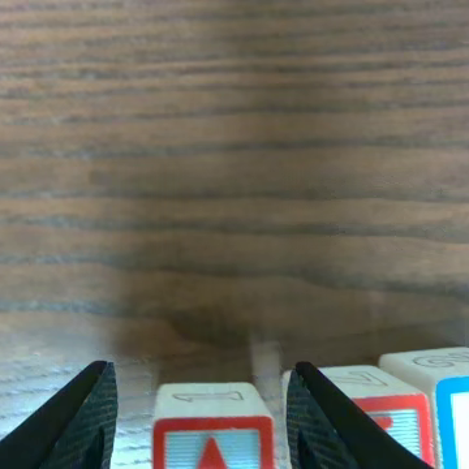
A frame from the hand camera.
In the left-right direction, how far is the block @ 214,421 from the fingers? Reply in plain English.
About 5 mm right.
